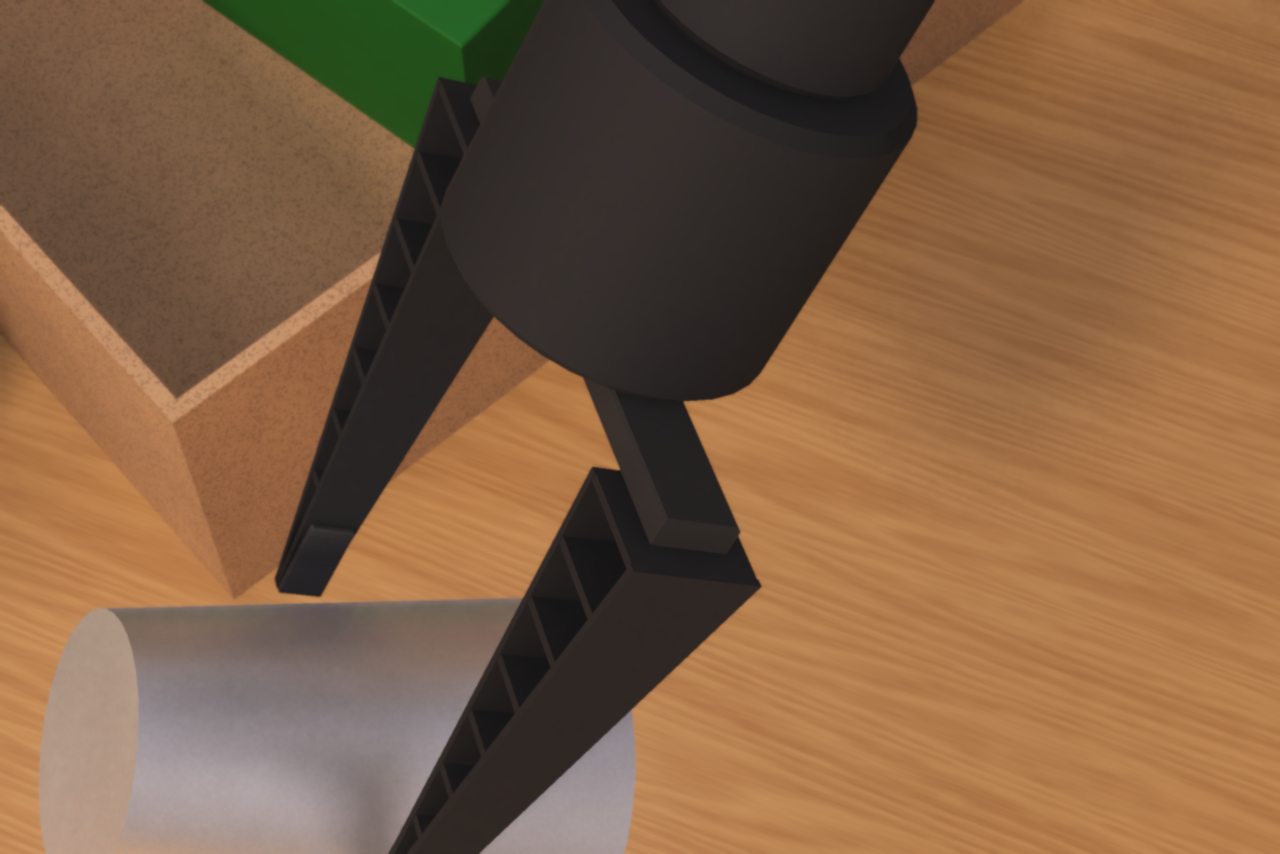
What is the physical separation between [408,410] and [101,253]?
39.3cm

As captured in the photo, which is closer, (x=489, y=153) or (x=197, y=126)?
(x=489, y=153)

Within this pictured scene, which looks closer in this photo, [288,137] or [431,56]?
[431,56]

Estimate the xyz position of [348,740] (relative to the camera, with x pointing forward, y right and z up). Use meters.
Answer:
(0.477, -0.054, -0.058)

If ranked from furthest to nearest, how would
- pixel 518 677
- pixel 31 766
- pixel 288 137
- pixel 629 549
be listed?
pixel 288 137 > pixel 31 766 > pixel 518 677 > pixel 629 549

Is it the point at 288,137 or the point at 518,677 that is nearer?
the point at 518,677

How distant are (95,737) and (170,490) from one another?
303 millimetres

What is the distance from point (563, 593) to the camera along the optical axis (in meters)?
0.425

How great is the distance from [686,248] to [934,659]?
1.401 ft

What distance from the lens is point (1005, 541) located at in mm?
820

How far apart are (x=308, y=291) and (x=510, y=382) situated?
3.03 inches

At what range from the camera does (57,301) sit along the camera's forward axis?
0.730 meters

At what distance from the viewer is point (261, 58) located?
90.3cm

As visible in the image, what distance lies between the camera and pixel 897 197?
0.880 m

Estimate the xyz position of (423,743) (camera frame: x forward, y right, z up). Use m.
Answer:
(0.483, -0.040, -0.059)

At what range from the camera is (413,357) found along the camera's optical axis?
0.492 metres

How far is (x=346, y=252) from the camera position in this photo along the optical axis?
0.866m

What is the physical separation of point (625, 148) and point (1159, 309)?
19.78 inches

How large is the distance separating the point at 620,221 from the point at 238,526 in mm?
405

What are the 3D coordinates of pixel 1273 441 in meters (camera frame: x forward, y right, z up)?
(0.837, 0.205, -0.005)

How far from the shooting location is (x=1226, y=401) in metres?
0.844

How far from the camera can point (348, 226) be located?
87.1 centimetres

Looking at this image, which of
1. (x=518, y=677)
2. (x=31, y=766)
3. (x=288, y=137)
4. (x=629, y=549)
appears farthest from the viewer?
(x=288, y=137)
